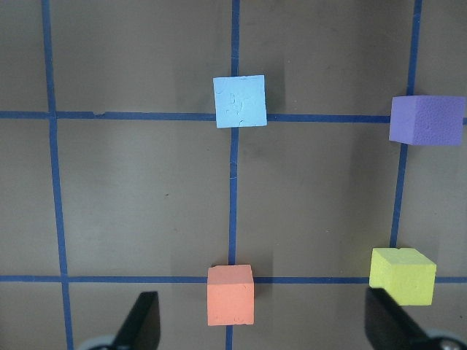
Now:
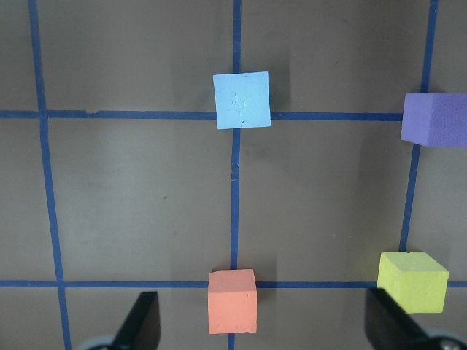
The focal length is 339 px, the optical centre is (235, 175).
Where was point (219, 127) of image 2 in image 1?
[218, 126]
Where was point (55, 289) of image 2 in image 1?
[59, 284]
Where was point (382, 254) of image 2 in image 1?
[374, 249]
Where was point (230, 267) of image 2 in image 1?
[229, 262]
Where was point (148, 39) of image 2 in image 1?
[153, 45]
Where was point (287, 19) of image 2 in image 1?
[282, 28]
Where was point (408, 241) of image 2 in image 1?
[398, 237]
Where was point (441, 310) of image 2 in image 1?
[429, 303]
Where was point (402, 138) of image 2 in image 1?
[390, 138]
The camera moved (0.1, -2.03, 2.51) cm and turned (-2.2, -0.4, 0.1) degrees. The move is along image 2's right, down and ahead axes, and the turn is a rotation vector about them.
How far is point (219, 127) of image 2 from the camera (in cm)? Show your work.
Same point in image 1: (218, 126)
Lens distortion: small
With the camera's turn undone = (218, 126) rotated by (2.2, 0.4, -0.1) degrees = (220, 113)
Parallax in y = 113 - 127 = -14 px
Pixels from centre = 113 - 175 = -62 px
Depth = (focal length * move down - pixels from centre * move ahead) / parallax = (339 * (-2.03) - (-62) * 2.51) / (-14) = (-688.17 - (-155.62)) / (-14) = -532.55 / (-14) = 38.0 cm
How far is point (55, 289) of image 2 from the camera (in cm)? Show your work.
Same point in image 1: (59, 284)
Lens distortion: small
With the camera's turn undone = (59, 284) rotated by (2.2, 0.4, -0.1) degrees = (64, 270)
Parallax in y = 270 - 289 = -19 px
Pixels from centre = 270 - 175 = 95 px
Depth = (focal length * move down - pixels from centre * move ahead) / parallax = (339 * (-2.03) - 95 * 2.51) / (-19) = (-688.17 - 238.45) / (-19) = -926.62 / (-19) = 48.8 cm
